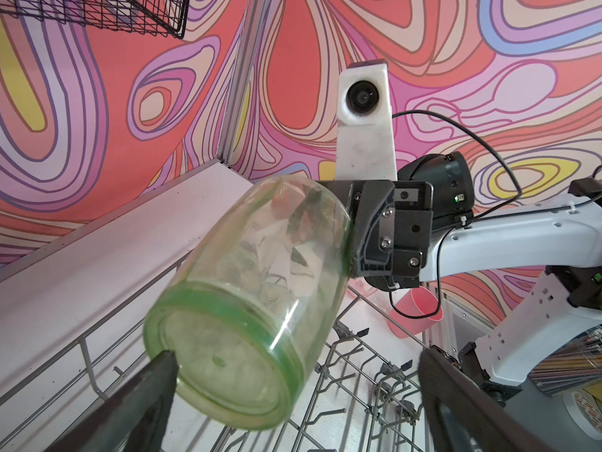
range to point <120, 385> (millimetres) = 340
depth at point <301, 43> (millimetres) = 596
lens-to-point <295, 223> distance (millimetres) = 116
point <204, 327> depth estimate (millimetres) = 87
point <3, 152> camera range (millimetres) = 327
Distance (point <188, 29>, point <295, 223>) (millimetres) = 558
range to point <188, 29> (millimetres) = 484
